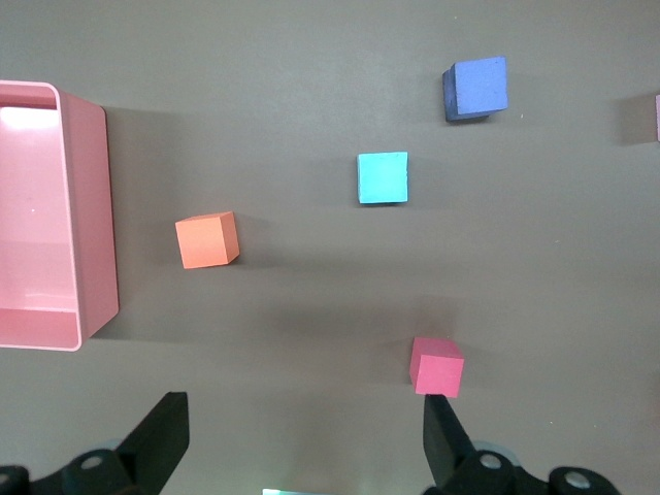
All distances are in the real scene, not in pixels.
Checking: how far is pixel (220, 32) from pixel (174, 439)?
52.2 cm.
Between pixel (234, 165) and pixel (228, 236), what's the distance?
10.0 cm.
What's the camera depth reading for pixel (234, 165)?
54.9 cm.
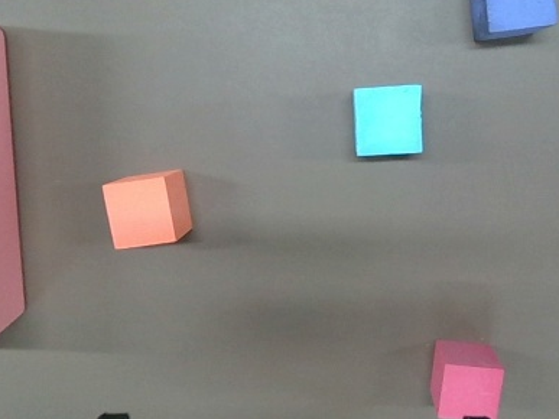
Checking: how far is pixel (467, 78) from pixel (133, 285)?
40.5 cm.
Between pixel (291, 113) and pixel (423, 93), what's the distance?
13.2 cm.
What's the camera depth reading for pixel (467, 78)?
53.2 cm.
